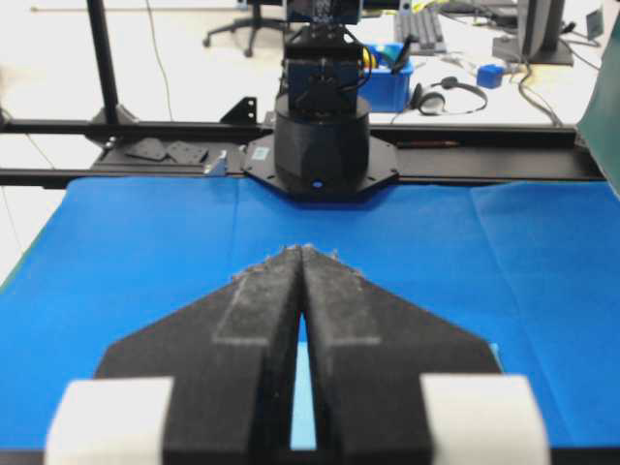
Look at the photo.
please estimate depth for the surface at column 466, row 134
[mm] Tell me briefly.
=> Approximately 648 mm.
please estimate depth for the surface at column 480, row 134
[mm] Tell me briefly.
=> Approximately 647 mm.
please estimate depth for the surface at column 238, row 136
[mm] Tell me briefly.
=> Approximately 672 mm.
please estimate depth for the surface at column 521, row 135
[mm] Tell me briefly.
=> Approximately 646 mm.
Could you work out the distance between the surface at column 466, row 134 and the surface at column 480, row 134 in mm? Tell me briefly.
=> Somewhere around 14 mm.
